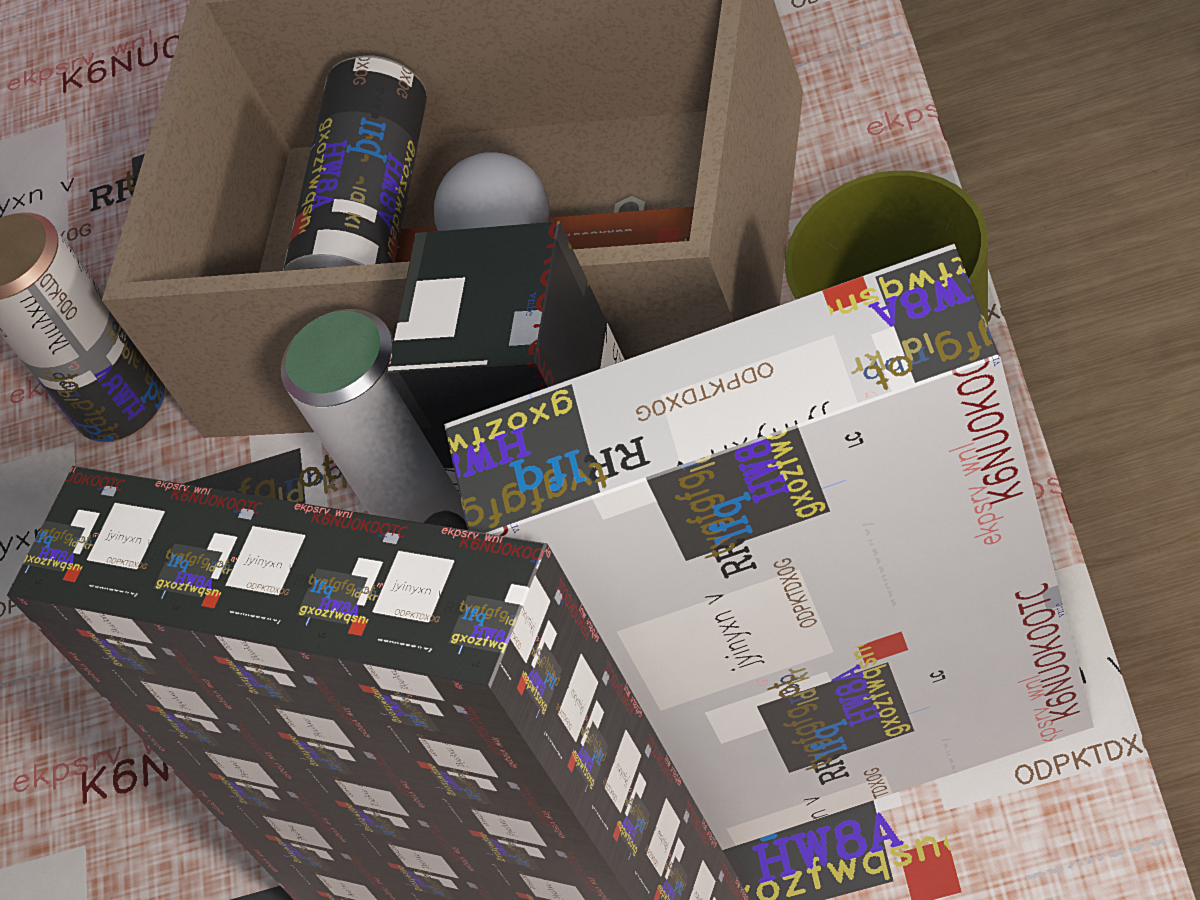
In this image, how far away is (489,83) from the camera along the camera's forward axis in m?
1.29

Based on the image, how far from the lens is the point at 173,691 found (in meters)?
0.88

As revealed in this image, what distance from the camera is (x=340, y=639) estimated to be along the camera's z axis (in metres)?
0.80

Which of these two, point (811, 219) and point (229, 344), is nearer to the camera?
point (811, 219)

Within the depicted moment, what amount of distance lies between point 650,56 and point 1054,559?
351 millimetres

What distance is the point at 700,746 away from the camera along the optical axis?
0.97 metres

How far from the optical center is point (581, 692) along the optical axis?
842mm

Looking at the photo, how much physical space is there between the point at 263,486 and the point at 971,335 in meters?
0.51

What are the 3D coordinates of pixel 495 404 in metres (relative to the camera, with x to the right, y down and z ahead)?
(-0.044, -0.019, 1.021)

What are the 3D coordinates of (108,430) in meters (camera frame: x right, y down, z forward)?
(-0.255, -0.010, 1.262)

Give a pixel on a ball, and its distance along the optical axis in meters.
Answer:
(490,194), 1.167 meters

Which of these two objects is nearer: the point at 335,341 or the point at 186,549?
the point at 186,549

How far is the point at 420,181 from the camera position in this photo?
1.31 meters

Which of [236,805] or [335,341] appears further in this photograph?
[335,341]

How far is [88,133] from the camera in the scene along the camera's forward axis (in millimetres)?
1413

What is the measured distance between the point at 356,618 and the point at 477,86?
546 mm

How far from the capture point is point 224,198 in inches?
50.14

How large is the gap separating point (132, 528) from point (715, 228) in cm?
34.3
